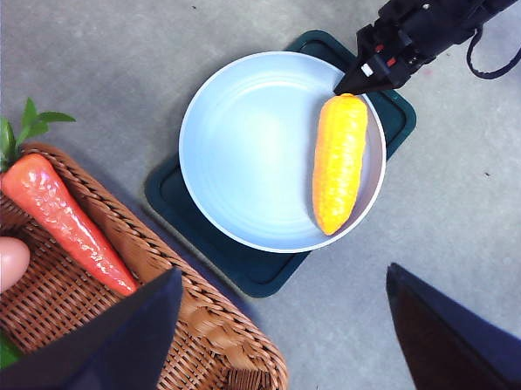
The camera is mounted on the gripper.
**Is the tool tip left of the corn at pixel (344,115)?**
Yes

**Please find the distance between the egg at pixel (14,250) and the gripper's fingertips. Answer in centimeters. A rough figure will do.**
29 centimeters

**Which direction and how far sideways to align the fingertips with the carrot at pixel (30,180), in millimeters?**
191 millimeters left

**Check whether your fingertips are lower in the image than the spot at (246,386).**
No

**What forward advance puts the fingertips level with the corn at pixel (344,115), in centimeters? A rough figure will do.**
28 centimeters

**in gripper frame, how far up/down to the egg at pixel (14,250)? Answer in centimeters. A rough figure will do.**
9 centimeters down

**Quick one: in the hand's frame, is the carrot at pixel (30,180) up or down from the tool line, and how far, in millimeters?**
32 millimeters down

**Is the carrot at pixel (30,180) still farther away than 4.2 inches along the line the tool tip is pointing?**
Yes

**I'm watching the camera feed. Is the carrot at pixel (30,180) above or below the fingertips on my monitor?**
Above

